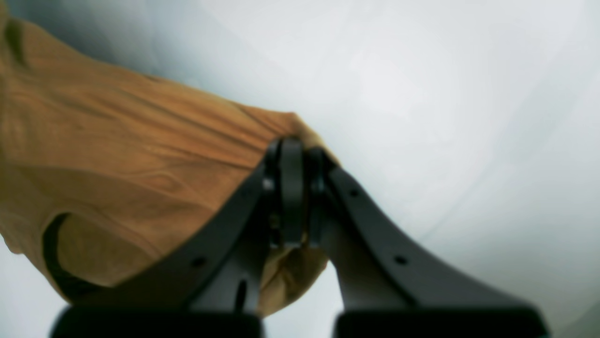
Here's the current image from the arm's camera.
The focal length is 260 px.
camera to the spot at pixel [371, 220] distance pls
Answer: 0.072 meters
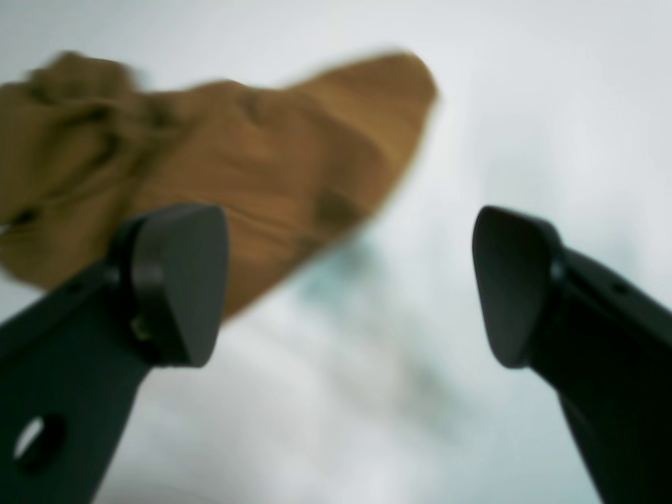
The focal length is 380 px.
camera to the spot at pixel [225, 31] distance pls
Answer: 0.353 meters
